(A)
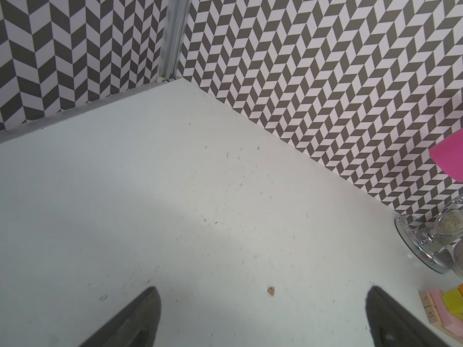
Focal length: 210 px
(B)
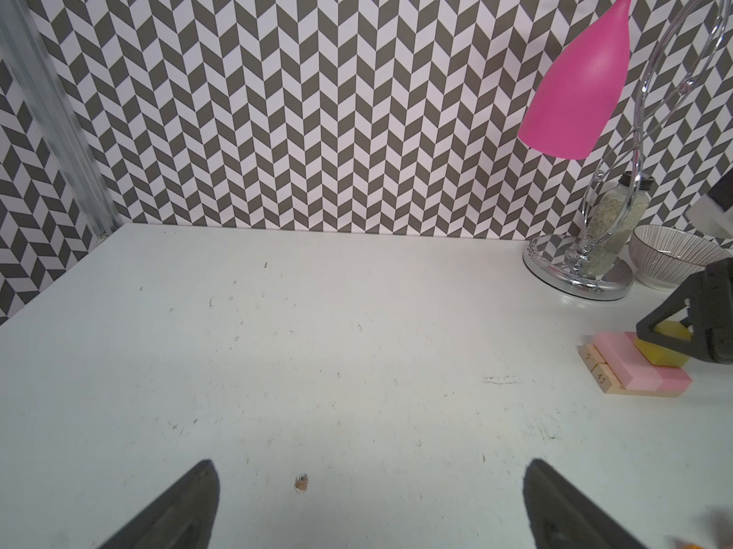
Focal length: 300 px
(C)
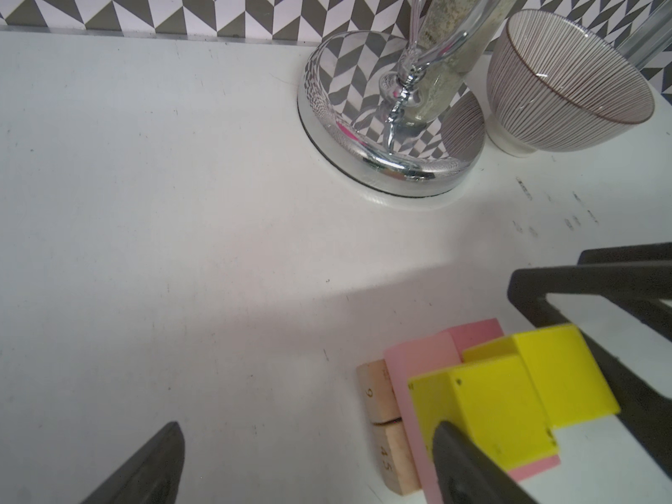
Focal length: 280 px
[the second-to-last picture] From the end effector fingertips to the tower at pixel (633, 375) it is 32 cm.
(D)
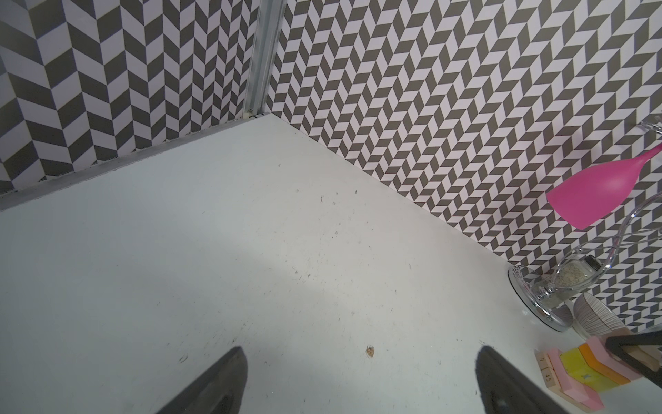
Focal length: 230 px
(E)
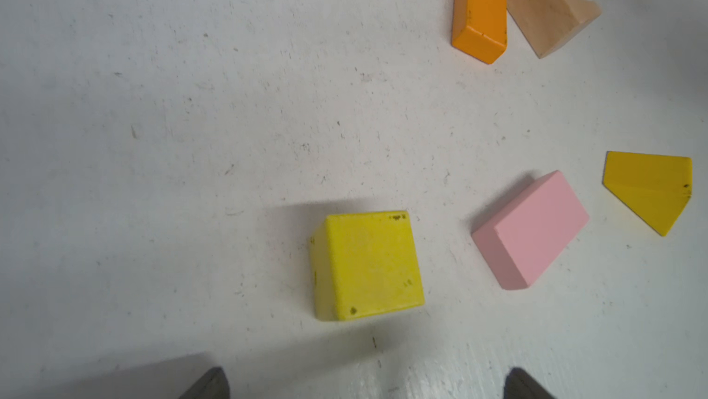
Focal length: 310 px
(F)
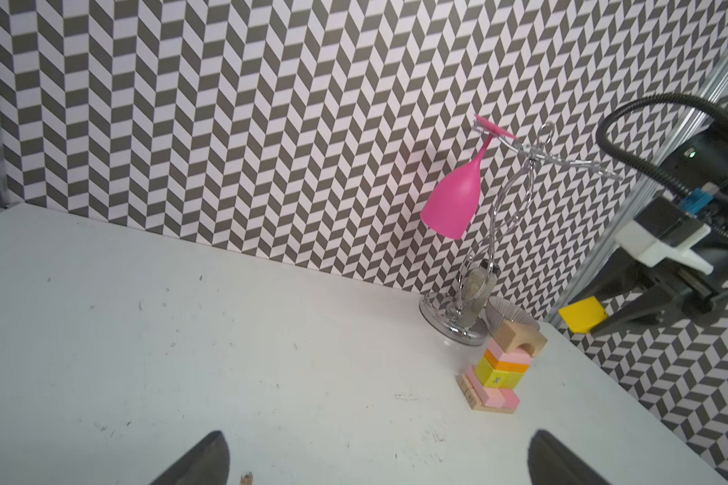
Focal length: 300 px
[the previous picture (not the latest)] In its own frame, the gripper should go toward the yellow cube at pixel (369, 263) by 0 cm to the right and 3 cm up.
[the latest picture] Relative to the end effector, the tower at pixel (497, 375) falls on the right.
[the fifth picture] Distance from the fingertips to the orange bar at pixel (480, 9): 19 cm.
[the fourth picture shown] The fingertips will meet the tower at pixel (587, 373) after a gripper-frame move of 33 cm to the right, 23 cm down and 14 cm forward.
